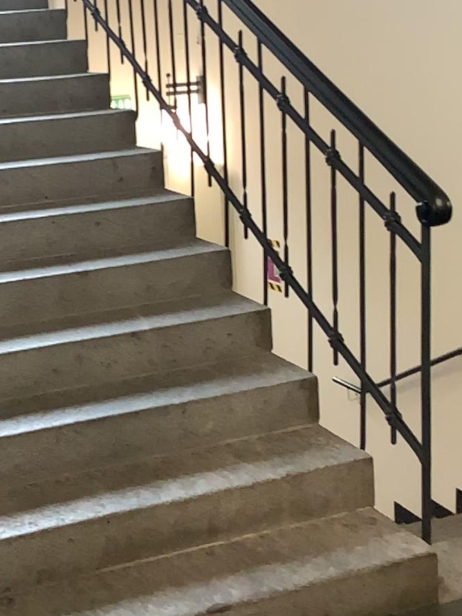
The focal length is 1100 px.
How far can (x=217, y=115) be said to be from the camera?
4.04 m

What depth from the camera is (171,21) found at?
173 inches

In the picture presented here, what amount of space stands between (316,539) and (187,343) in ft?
2.65

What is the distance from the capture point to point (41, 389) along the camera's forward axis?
131 inches

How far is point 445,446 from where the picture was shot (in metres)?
3.70

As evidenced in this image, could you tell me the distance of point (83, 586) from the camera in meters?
2.83

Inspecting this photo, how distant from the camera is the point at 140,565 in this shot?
2916 millimetres

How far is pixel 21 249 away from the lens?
3.83 metres

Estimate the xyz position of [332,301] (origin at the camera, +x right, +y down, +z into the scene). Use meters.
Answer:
(0.31, -0.02, 3.47)

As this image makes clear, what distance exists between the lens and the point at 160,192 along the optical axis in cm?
430

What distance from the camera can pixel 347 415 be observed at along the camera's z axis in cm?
349

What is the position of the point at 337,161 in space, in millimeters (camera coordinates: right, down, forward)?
(321, -445, 3358)

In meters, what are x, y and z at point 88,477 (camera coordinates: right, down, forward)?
(-0.40, 0.47, 3.08)
